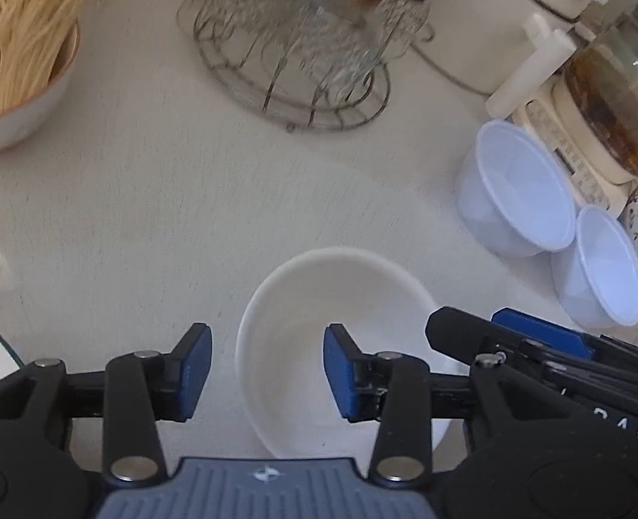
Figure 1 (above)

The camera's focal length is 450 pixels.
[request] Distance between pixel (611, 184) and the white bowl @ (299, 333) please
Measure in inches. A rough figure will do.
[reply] About 16 in
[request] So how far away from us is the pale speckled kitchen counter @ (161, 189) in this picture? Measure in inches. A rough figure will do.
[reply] About 10 in
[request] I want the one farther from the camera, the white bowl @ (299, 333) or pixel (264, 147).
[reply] Pixel (264, 147)
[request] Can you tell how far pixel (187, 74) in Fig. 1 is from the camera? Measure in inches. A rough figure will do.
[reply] About 12 in
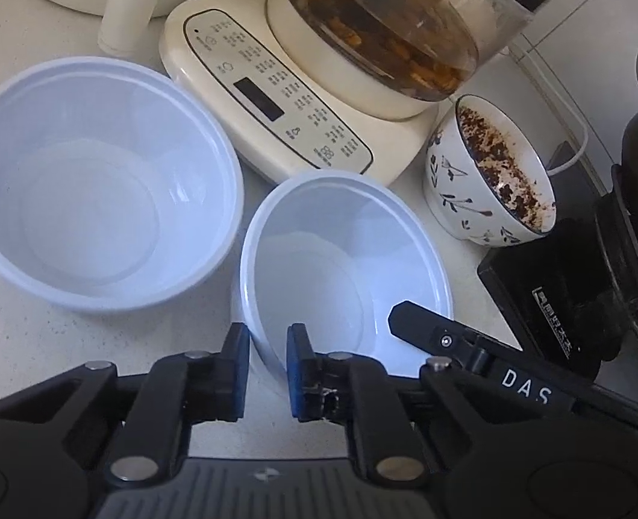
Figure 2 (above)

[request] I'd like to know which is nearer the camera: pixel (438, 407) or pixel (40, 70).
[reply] Pixel (438, 407)
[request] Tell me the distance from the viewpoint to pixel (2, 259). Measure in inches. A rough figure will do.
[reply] About 5 in
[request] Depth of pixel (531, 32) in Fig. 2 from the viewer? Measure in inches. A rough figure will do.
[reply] About 26 in
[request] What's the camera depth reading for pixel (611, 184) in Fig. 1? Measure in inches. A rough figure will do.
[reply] About 17 in
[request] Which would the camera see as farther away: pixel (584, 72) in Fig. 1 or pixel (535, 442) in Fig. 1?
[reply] Pixel (584, 72) in Fig. 1
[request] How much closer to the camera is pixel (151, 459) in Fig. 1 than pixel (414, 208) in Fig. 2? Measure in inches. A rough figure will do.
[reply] 11 in
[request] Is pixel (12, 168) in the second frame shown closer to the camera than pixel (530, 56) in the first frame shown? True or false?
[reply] True
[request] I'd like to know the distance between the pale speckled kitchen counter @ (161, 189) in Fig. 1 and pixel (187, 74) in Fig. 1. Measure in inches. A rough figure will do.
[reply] About 4 in
